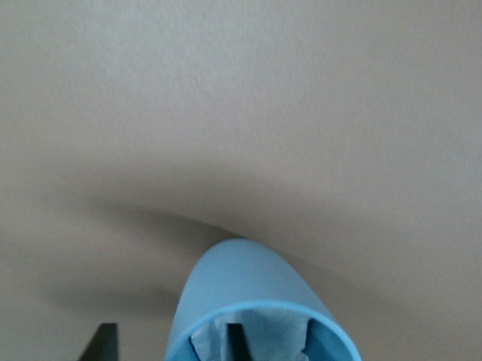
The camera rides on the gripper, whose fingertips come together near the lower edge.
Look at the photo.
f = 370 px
does the gripper's pointing line pass within 1 inch of the cup at 253,275
Answer yes or no.
No.
